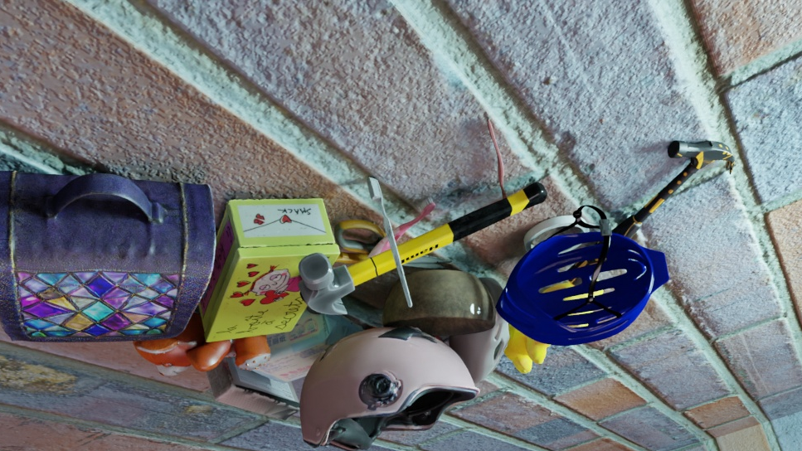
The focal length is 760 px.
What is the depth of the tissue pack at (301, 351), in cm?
116.5
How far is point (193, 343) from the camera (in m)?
0.990
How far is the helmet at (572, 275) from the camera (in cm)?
101.0
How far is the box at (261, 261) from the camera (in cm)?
93.2
